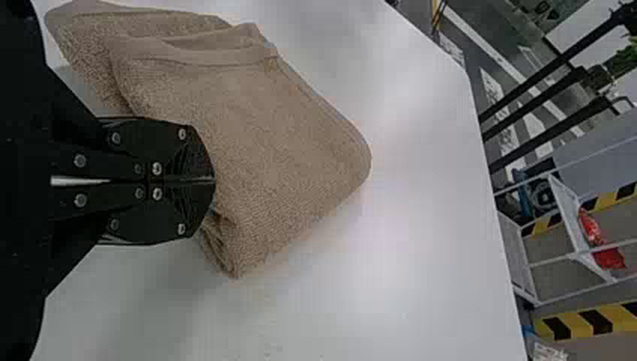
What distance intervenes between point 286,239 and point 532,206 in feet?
8.26

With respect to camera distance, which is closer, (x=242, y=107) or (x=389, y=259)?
(x=242, y=107)

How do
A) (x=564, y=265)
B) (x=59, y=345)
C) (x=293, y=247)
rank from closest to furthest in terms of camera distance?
(x=59, y=345)
(x=293, y=247)
(x=564, y=265)

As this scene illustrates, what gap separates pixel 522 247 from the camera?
206.1 centimetres

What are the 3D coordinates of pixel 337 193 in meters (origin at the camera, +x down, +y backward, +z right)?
(0.012, -0.286, 0.012)

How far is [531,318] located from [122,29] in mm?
2284

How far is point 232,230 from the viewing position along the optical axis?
8.25 inches

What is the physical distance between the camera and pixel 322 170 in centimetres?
28.5

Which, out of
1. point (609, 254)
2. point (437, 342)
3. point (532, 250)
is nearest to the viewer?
point (437, 342)

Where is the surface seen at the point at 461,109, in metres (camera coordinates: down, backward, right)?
(-0.131, -0.610, 0.260)

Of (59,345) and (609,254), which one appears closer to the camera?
(59,345)

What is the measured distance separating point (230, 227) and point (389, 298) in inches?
6.05

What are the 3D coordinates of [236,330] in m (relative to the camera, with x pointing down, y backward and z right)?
(0.091, -0.195, -0.052)

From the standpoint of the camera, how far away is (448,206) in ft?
1.34

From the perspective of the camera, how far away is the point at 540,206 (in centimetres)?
221.5

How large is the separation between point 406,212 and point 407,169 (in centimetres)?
6.9

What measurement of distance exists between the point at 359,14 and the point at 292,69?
1.019 ft

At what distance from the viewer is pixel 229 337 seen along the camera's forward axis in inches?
7.49

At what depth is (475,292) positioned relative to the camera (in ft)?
1.15

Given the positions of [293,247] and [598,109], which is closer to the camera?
[293,247]

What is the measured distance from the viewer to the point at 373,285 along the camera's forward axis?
27.7 cm

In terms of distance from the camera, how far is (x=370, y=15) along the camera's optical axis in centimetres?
59.8

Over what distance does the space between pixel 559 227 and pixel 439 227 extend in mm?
2121
